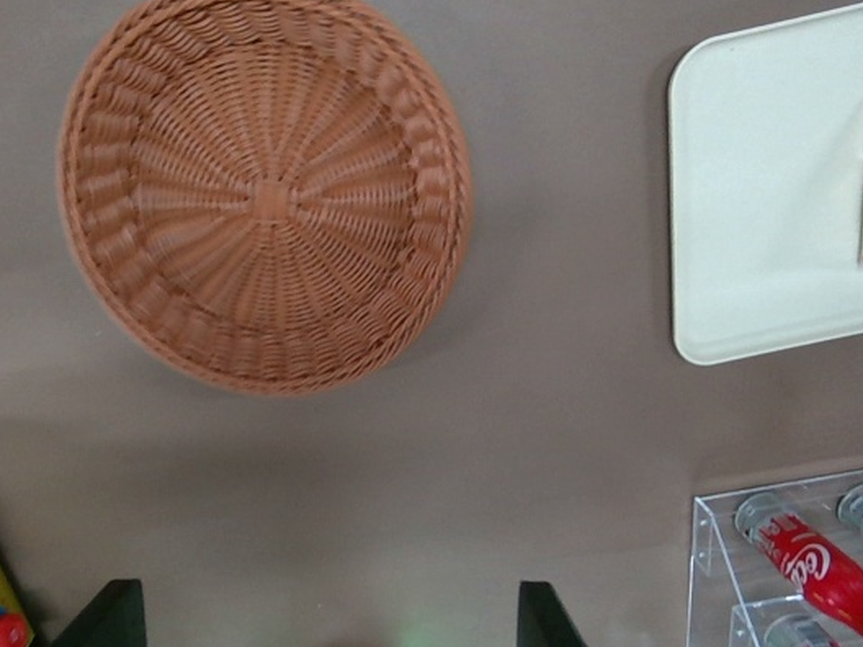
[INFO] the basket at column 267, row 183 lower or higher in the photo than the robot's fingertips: Higher.
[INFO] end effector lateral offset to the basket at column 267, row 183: Left: 7 cm.
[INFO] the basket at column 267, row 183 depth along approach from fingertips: 35 cm.
